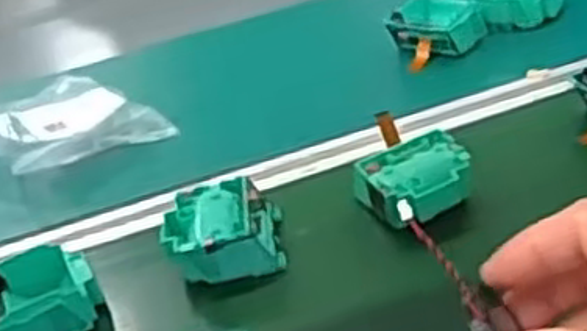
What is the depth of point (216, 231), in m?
0.723
